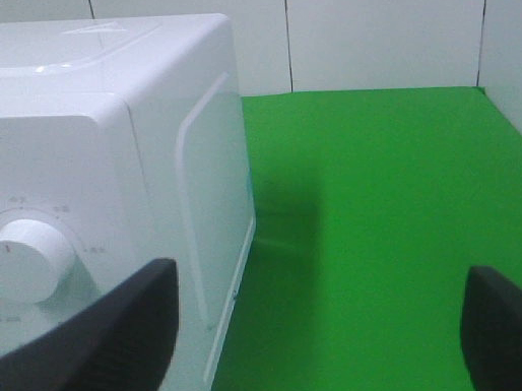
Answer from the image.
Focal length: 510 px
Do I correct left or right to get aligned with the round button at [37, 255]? Left for the round button at [37, 255].
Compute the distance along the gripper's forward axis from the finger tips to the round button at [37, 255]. It's 10.3 cm.
